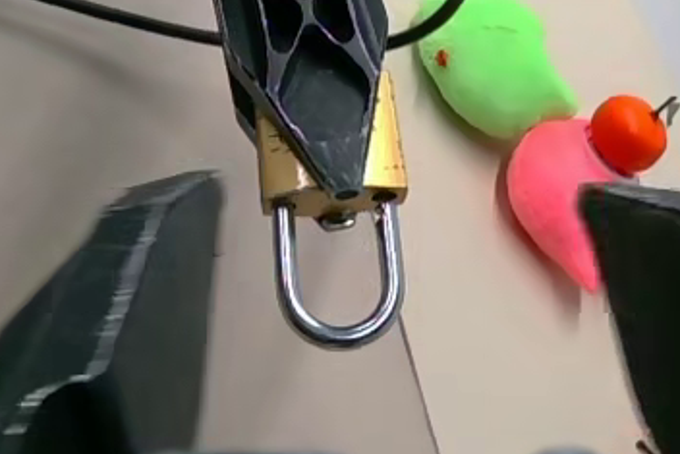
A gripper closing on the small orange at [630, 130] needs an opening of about 42 mm.
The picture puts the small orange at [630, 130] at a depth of 387 mm.
